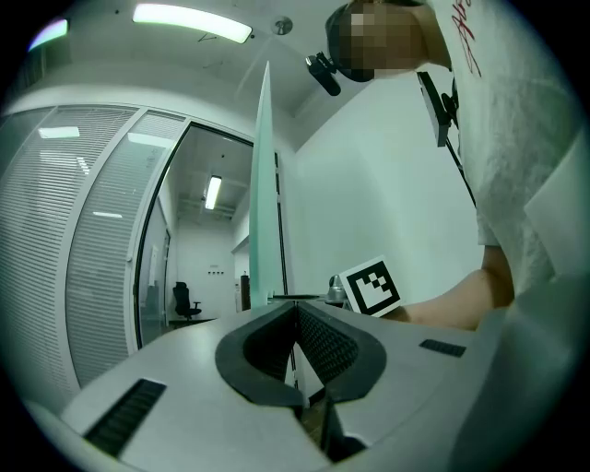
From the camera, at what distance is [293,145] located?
5.213ft

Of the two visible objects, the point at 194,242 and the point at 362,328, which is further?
the point at 194,242

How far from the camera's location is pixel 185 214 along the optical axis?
3728mm

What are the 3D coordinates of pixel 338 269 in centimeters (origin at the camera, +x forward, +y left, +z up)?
(93.1, -30.8, -23.8)

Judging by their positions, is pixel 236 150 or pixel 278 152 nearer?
pixel 278 152

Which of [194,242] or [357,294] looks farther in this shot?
[194,242]

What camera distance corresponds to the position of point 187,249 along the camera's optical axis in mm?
3492

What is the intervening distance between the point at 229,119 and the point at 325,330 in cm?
169.0

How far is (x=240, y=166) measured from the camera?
121.47 inches

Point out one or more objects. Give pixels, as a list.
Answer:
- glass door [260, 203]

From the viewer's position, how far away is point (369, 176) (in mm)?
843

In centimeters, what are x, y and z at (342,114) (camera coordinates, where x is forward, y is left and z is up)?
(106.2, -46.5, 117.8)

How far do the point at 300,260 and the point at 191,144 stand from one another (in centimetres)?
336.4

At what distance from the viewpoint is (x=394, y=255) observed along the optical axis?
0.677 meters

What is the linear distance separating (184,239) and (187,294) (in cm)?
162.5

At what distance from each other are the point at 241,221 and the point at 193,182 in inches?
68.64

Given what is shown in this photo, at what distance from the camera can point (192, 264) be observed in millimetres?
3436

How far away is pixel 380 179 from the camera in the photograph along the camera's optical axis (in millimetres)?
780
